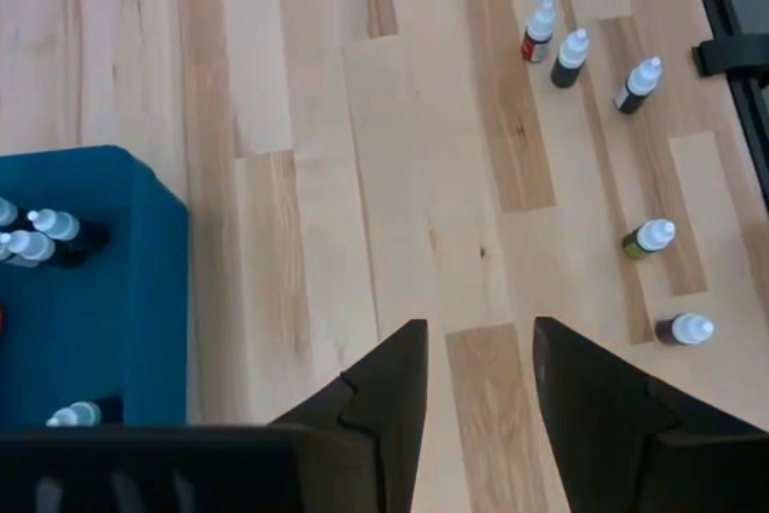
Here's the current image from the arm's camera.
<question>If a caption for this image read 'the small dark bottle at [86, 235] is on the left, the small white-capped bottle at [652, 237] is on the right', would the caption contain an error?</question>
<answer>no</answer>
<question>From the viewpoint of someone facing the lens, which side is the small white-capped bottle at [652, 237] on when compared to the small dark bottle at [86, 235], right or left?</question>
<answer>left</answer>
